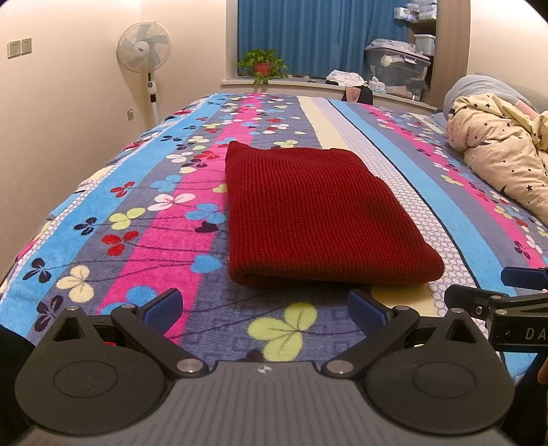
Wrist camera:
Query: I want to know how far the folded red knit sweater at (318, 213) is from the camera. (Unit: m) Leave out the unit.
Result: 0.295
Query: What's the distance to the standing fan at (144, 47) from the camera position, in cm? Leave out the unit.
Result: 134.4
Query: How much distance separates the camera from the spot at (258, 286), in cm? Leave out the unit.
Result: 27.1
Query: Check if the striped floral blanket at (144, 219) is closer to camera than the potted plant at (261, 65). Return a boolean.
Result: true
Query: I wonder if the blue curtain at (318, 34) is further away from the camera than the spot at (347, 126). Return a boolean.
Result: true
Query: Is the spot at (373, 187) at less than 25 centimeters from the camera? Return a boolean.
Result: false
